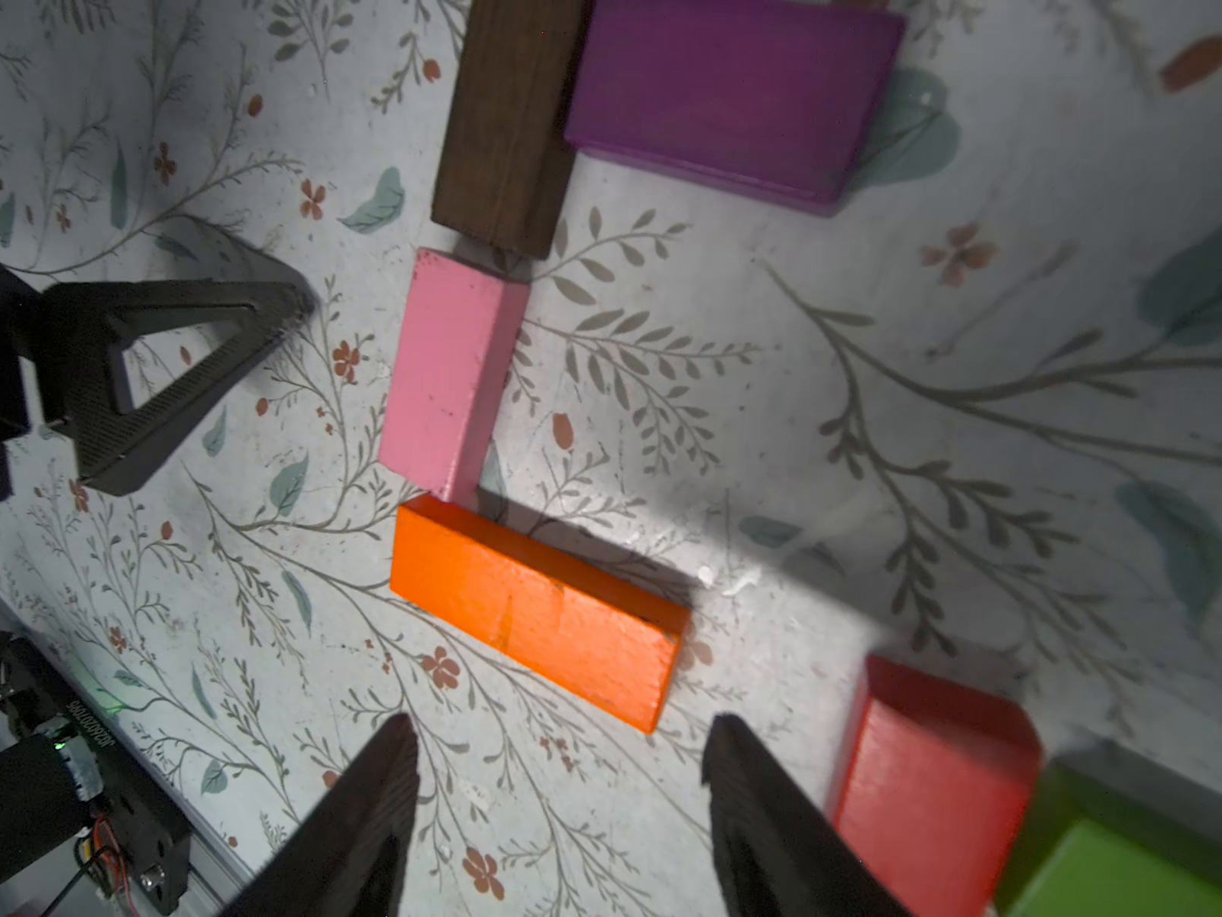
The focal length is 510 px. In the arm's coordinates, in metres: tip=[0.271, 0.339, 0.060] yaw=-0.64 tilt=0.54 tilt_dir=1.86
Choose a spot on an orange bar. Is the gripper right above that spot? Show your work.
Orange bar: pixel (573, 622)
Spot straight below the gripper: (636, 648)
Gap right in the image: about -0.017 m
Gap up in the image: about 0.002 m
Image right, in the arm's axes = (cos(yaw), sin(yaw)) = (cos(-0.64), sin(-0.64)) = (0.802, -0.597)
Image up, in the arm's axes = (-sin(yaw), cos(yaw)) = (0.597, 0.802)
Move = gap right * image right + gap up * image up = -0.017 * (0.802, -0.597) + 0.002 * (0.597, 0.802) = (-0.012, 0.012) m
Target = tip + move = (0.271, 0.339) + (-0.012, 0.012) = (0.259, 0.351) m
Length of the move = sqrt((-0.012)^2 + 0.012^2) = 0.017 m
Lined up (within 0.02 m)? 0.017 < 0.02, so yes
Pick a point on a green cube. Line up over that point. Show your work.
Green cube: pixel (1103, 857)
Spot straight below the gripper: (636, 648)
Gap right in the image: about 0.088 m
Gap up in the image: about -0.017 m
Image right, in the arm's axes = (cos(yaw), sin(yaw)) = (cos(-0.64), sin(-0.64)) = (0.802, -0.597)
Image up, in the arm's axes = (-sin(yaw), cos(yaw)) = (0.597, 0.802)
Move = gap right * image right + gap up * image up = 0.088 * (0.802, -0.597) + (-0.017) * (0.597, 0.802) = (0.060, -0.066) m
Target = tip + move = (0.271, 0.339) + (0.060, -0.066) = (0.331, 0.273) m
Length of the move = sqrt(0.060^2 + (-0.066)^2) = 0.089 m
Already lined up (within 0.02 m)? 0.089 >= 0.02, so no
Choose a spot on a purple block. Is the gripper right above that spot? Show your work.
Purple block: pixel (725, 93)
Spot straight below the gripper: (636, 648)
Gap right in the image: about 0.018 m
Gap up in the image: about 0.113 m
Image right, in the arm's axes = (cos(yaw), sin(yaw)) = (cos(-0.64), sin(-0.64)) = (0.802, -0.597)
Image up, in the arm's axes = (-sin(yaw), cos(yaw)) = (0.597, 0.802)
Move = gap right * image right + gap up * image up = 0.018 * (0.802, -0.597) + 0.113 * (0.597, 0.802) = (0.082, 0.080) m
Target = tip + move = (0.271, 0.339) + (0.082, 0.080) = (0.353, 0.419) m
Length of the move = sqrt(0.082^2 + 0.080^2) = 0.115 m
Lined up (within 0.02 m)? 0.115 >= 0.02, so no
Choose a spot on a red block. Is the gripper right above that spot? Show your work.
Red block: pixel (939, 750)
Spot straight below the gripper: (636, 648)
Gap right in the image: about 0.064 m
Gap up in the image: about -0.005 m
Image right, in the arm's axes = (cos(yaw), sin(yaw)) = (cos(-0.64), sin(-0.64)) = (0.802, -0.597)
Image up, in the arm's axes = (-sin(yaw), cos(yaw)) = (0.597, 0.802)
Move = gap right * image right + gap up * image up = 0.064 * (0.802, -0.597) + (-0.005) * (0.597, 0.802) = (0.048, -0.042) m
Target = tip + move = (0.271, 0.339) + (0.048, -0.042) = (0.319, 0.297) m
Length of the move = sqrt(0.048^2 + (-0.042)^2) = 0.064 m
Lined up (within 0.02 m)? 0.064 >= 0.02, so no
